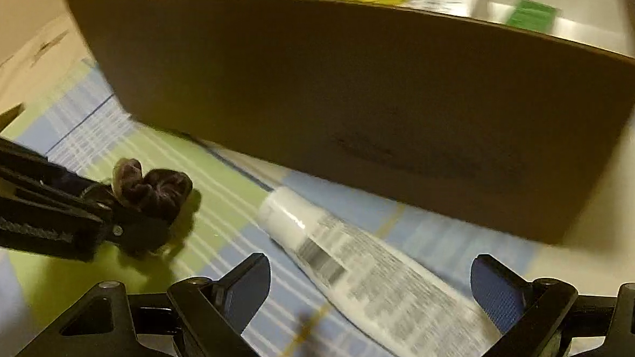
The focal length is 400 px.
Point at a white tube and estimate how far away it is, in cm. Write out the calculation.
Pixel: (366, 277)
Opposite edges: (347, 319), (395, 248)
Span in pixels = sqrt((395 - 347)^2 + (319 - 248)^2) = 86 px
True span ≈ 4.1 cm
Distance = focal length * true span / span in pixels = 400 * 4.1 / 86 = 19.1 cm
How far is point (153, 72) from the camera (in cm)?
22.3
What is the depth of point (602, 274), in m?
0.180
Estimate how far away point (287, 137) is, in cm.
21.5
